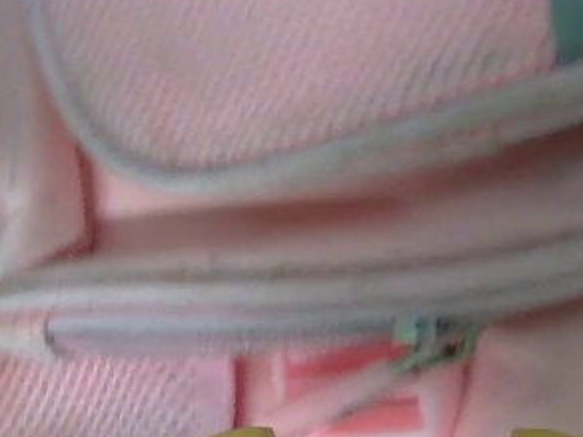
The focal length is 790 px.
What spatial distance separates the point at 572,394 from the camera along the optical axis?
13.3cm

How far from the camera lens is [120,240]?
6.25 inches

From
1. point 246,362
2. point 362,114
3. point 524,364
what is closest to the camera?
point 362,114

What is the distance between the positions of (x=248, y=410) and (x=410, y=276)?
0.051m

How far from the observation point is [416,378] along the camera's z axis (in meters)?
0.138

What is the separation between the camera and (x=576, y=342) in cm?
13.3

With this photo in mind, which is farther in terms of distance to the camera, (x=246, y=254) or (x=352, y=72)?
(x=246, y=254)

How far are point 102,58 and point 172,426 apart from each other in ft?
0.250

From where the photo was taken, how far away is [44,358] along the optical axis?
0.542 ft

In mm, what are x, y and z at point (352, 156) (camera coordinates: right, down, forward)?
(10, -10, 120)

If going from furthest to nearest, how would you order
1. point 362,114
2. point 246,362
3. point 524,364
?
point 246,362, point 524,364, point 362,114

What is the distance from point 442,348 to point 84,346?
0.069 metres

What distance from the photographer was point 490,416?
0.459 ft

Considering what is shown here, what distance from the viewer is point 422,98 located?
0.367 ft

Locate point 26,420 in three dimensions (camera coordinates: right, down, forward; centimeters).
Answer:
(-5.7, 4.3, 18.1)

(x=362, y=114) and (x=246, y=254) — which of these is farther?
(x=246, y=254)

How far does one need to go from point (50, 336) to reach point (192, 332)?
3.2cm

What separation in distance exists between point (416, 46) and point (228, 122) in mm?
35

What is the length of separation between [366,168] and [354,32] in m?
0.021

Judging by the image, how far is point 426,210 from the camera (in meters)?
0.129

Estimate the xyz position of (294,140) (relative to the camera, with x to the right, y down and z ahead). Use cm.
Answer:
(0.1, -1.2, 12.4)

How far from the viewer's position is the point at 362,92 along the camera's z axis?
0.380 ft

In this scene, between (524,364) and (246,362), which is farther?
(246,362)
